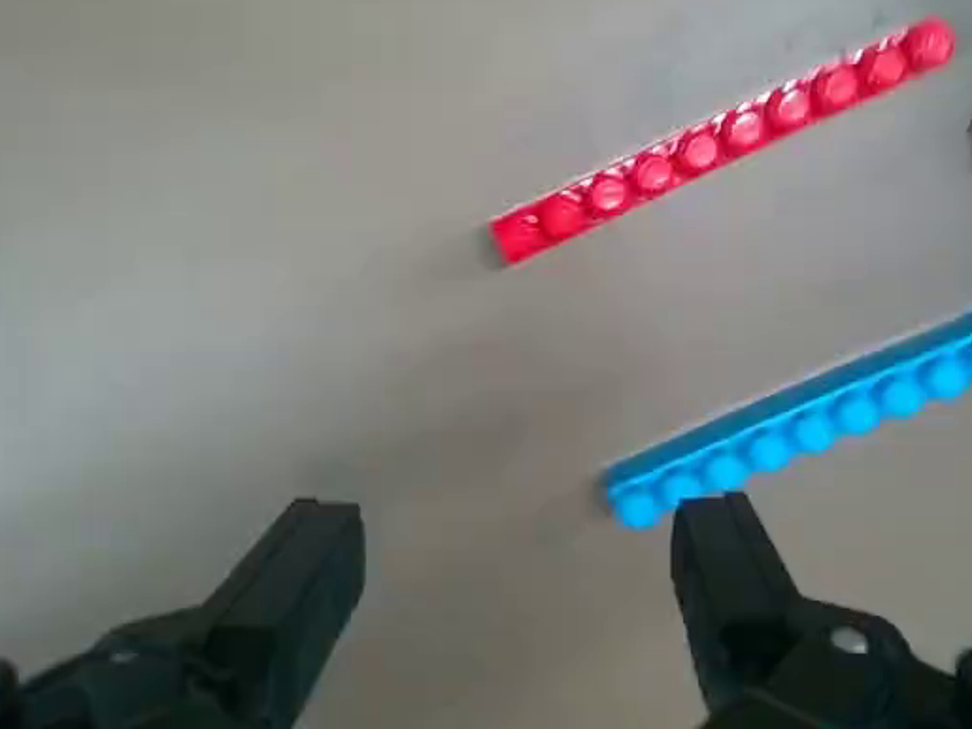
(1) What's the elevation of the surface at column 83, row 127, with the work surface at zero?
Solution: 0 millimetres
